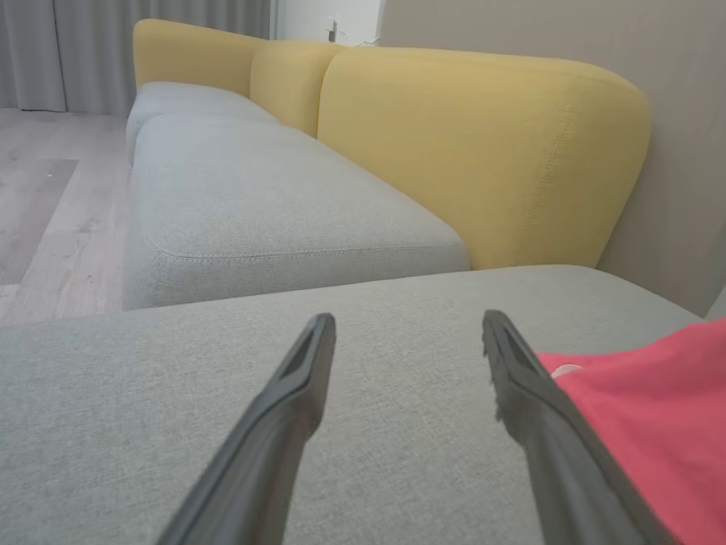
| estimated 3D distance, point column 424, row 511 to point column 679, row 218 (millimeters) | 812 |
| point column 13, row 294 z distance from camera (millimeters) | 943 |
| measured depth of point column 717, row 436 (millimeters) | 194 |
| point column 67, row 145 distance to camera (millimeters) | 2156 |
